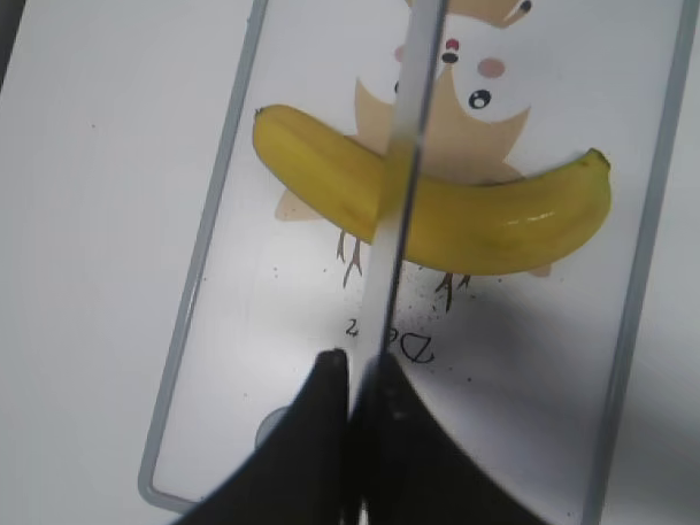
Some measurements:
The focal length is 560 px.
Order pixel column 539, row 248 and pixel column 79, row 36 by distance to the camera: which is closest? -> Pixel column 539, row 248.
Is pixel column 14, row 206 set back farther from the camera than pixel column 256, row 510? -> Yep.
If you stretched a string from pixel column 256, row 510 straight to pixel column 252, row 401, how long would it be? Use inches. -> About 9.0 in.
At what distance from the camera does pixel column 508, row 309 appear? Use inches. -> About 10.7 in.
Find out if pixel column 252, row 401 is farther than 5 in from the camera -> Yep.
